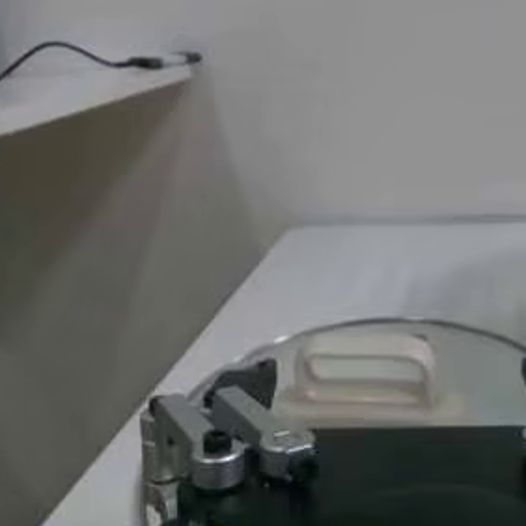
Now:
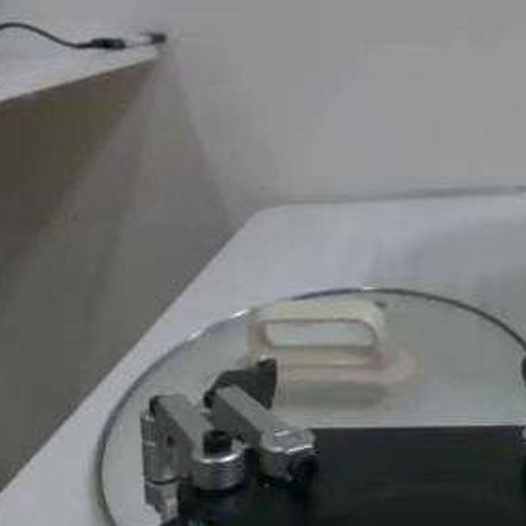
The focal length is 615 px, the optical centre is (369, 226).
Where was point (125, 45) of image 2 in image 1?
[162, 65]
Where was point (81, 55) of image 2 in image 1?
[118, 73]
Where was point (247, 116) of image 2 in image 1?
[279, 137]
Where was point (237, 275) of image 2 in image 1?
[270, 299]
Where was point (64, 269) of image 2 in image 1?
[89, 284]
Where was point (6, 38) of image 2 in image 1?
[47, 56]
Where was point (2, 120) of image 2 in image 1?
[35, 134]
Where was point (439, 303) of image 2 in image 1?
[479, 335]
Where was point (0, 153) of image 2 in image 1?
[31, 167]
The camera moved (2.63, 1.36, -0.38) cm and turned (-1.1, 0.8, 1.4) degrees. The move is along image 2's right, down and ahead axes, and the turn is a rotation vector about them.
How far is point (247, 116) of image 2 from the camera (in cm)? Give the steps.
In image 1: (279, 137)
Lens distortion: small
Without the rotation = (279, 137) rotated by (1.1, -0.8, -1.4) degrees = (268, 127)
Shift in x = 268 − 247 = 21 px
Pixels from centre = 268 − 369 = -101 px
Depth = (focal length × move right − pixels from centre × move ahead) / shift = (615 × 2.63 − (-101) × (-0.38)) / 21 = (1617.45 − 38.38) / 21 = 1579.07 / 21 = 75.2 cm
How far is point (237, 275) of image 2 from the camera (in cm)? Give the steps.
In image 1: (270, 299)
Lens distortion: small
Without the rotation = (270, 299) rotated by (1.1, -0.8, -1.4) degrees = (263, 290)
Shift in x = 263 − 237 = 26 px
Pixels from centre = 263 − 369 = -106 px
Depth = (focal length × move right − pixels from centre × move ahead) / shift = (615 × 2.63 − (-106) × (-0.38)) / 26 = (1617.45 − 40.28) / 26 = 1577.17 / 26 = 60.7 cm
